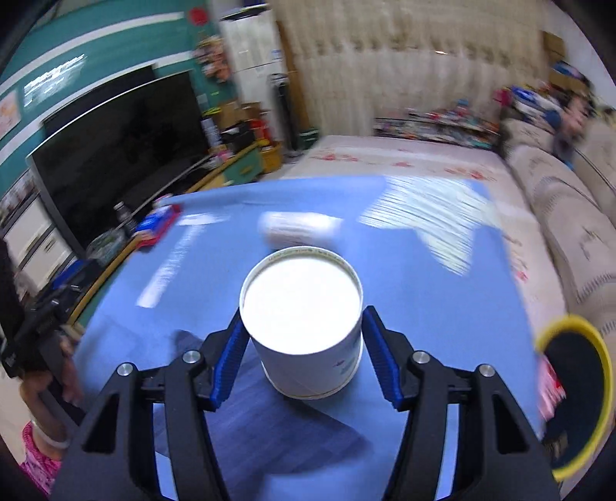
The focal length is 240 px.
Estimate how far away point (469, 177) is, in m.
1.301
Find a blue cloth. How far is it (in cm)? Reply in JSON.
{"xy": [442, 308], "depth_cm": 19.8}
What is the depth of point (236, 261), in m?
0.301
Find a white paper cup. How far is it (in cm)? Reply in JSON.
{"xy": [302, 320], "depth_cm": 9.3}
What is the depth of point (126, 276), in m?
0.333
